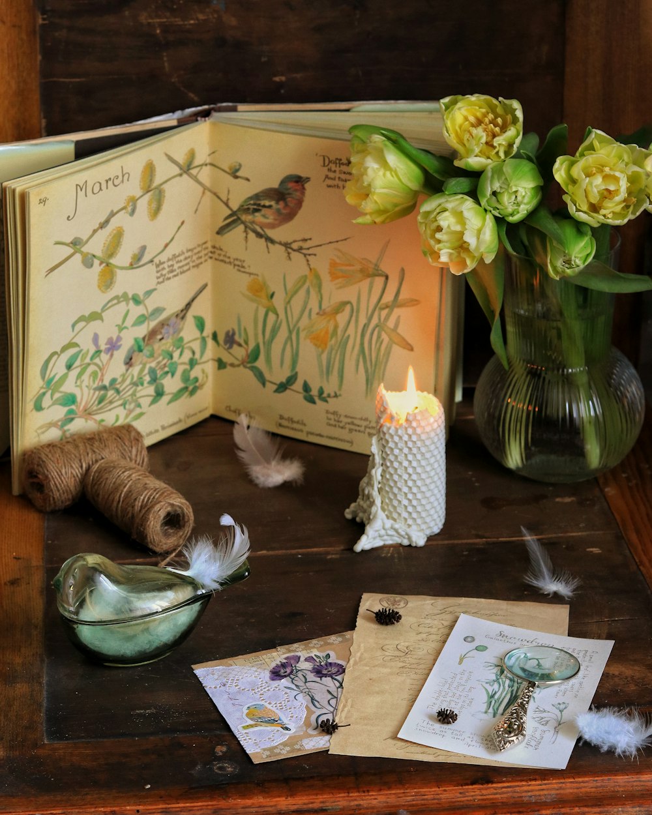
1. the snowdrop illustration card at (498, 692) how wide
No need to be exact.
4 inches
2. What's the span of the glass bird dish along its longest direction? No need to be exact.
4 inches
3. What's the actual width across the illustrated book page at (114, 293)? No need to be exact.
5 inches
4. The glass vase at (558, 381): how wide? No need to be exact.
4 inches
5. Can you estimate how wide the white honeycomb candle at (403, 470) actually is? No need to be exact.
2 inches
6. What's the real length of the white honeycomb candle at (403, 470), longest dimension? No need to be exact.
4 inches
